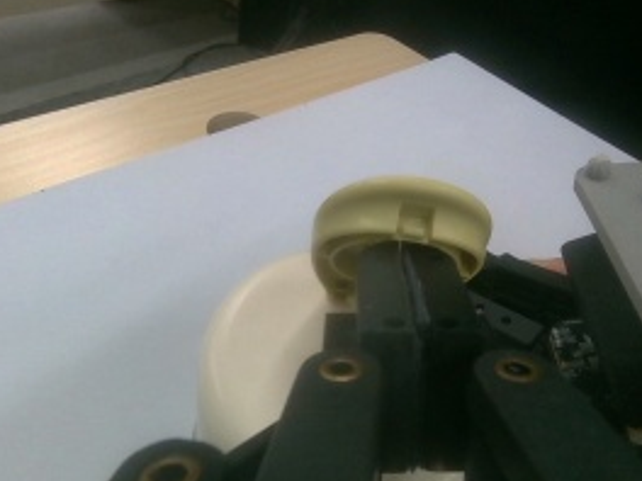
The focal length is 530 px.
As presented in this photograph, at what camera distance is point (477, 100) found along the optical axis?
469 millimetres

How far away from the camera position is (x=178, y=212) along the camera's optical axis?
1.045 ft

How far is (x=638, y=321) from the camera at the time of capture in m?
0.11

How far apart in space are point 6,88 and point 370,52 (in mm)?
1334

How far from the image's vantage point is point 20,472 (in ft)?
0.68

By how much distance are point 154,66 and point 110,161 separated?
4.771 feet

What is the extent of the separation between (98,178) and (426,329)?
11.70 inches

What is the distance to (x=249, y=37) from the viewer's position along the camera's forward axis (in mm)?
1683

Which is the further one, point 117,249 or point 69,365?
point 117,249

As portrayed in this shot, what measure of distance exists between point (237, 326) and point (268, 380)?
1.7 cm

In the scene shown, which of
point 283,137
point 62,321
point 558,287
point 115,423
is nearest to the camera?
point 558,287

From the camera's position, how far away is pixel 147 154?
0.39 meters

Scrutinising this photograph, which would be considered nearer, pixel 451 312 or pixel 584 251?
pixel 451 312

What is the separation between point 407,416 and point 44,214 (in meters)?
0.28

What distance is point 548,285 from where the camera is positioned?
16.4 centimetres

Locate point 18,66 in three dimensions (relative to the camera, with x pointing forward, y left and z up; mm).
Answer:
(1576, 873, 502)

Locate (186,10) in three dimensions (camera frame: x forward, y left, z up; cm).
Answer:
(197.9, 49.2, 84.2)

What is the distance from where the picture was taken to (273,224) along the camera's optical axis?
32.2cm

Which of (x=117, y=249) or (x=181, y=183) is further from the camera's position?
(x=181, y=183)

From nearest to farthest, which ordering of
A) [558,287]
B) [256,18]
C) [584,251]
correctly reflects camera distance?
[584,251]
[558,287]
[256,18]

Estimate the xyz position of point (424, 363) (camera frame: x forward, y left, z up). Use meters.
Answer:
(0.077, -0.015, -0.018)

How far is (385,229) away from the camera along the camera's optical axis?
9.7cm
